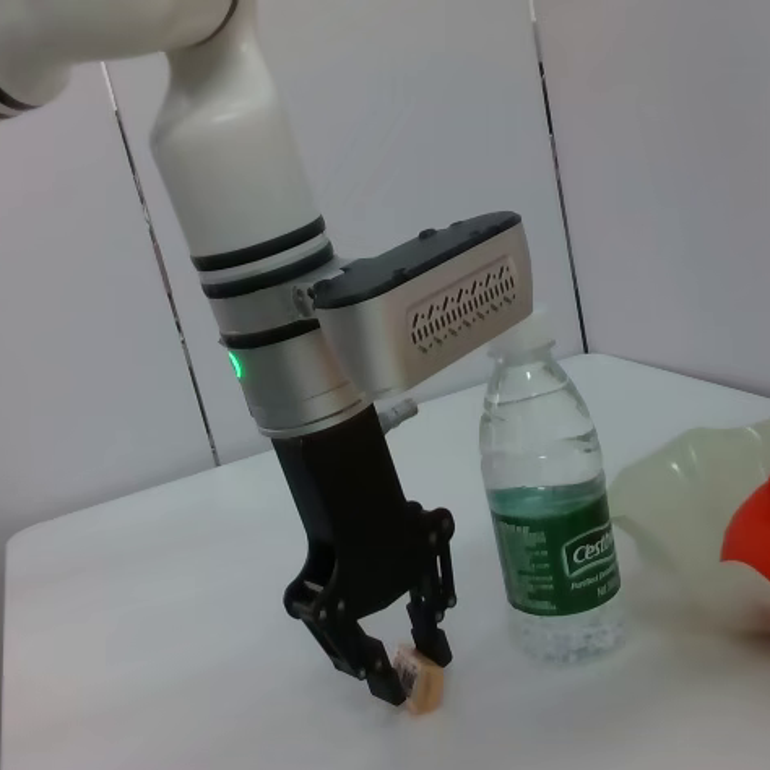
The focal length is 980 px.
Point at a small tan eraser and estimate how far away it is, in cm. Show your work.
Location: (423, 681)
Edge pixels: (410, 647), (432, 710)
Apparent size = sqrt((432 - 410)^2 + (710 - 647)^2) = 67 px
Physical size: about 3.1 cm
Depth = focal length * physical size / apparent size = 980 * 3.1 / 67 = 45.3 cm
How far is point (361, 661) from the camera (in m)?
0.446
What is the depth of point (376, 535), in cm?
43.4
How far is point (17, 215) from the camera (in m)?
0.837
